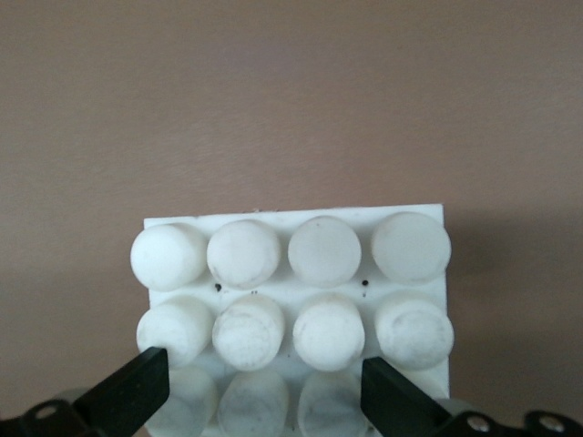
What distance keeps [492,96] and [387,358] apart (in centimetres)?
11.3

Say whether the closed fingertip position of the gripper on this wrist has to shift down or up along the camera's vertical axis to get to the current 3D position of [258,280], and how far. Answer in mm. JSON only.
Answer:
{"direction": "up", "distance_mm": 37}

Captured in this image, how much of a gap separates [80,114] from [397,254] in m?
0.157

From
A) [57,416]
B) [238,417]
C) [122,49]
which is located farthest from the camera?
[122,49]

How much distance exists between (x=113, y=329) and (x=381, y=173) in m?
0.144

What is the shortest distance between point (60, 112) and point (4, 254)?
0.249 ft

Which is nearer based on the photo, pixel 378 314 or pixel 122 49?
pixel 378 314

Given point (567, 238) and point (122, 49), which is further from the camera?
point (122, 49)

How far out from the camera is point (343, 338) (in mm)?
129

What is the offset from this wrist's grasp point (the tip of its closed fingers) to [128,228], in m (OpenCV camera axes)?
(-0.067, -0.055, 0.001)

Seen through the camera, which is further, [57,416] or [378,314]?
[378,314]

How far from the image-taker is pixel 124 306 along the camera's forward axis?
0.167 m

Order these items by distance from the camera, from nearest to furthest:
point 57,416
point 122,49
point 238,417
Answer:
point 57,416 → point 238,417 → point 122,49

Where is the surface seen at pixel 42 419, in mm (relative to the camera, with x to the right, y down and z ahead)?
(-73, 58, 101)

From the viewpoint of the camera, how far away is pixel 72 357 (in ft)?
0.560

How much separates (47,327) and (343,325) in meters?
0.146

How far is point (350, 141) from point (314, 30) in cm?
5.1

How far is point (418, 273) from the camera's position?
0.406 ft

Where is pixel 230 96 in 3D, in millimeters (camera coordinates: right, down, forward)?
(-29, -56, 157)

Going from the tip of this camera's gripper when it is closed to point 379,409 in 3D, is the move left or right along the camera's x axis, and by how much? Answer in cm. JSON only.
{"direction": "right", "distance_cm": 4.1}

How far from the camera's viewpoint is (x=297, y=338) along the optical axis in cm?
13.3

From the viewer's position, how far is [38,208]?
17.0 centimetres

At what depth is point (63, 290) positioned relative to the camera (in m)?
0.170

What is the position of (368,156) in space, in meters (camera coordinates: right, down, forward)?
(0.032, -0.027, 0.151)

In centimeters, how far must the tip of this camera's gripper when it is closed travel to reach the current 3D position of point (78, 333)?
9.4

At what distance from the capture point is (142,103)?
0.533ft

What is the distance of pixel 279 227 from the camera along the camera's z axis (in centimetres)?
14.2
